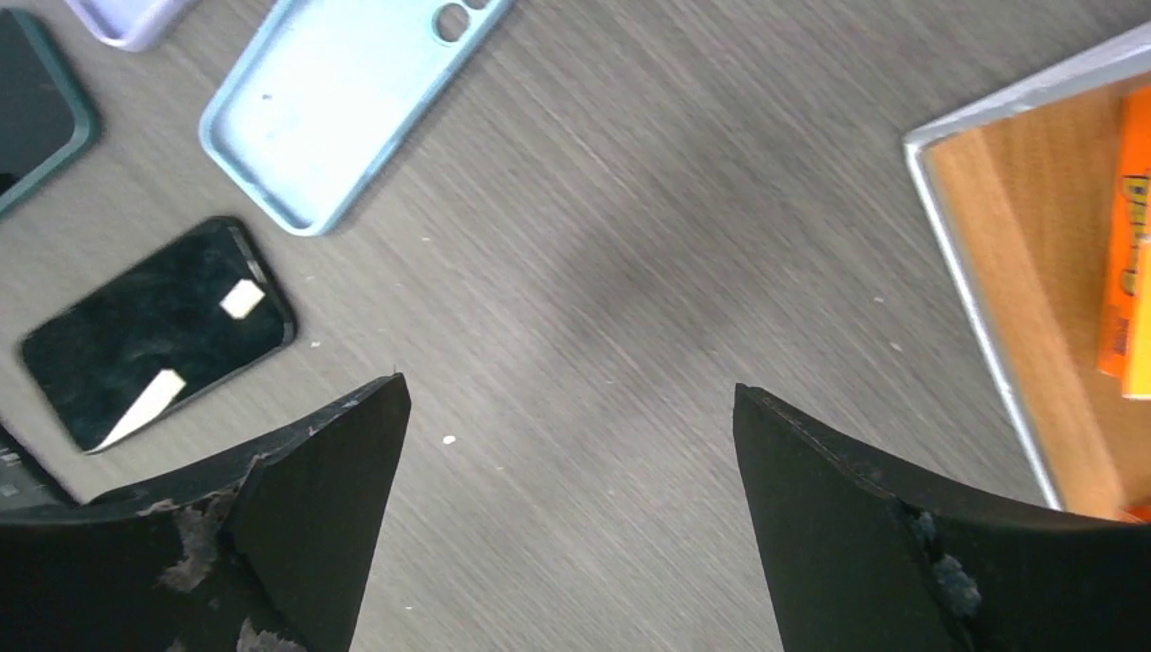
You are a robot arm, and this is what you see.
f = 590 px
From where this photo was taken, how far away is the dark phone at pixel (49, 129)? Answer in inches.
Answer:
11.0
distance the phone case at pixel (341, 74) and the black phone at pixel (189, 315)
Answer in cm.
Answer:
14.0
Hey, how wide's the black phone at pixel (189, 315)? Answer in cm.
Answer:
6.9
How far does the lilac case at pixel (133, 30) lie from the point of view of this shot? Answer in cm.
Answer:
26.7
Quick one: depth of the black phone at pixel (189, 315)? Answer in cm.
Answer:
28.7
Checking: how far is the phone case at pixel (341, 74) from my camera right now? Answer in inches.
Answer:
10.3
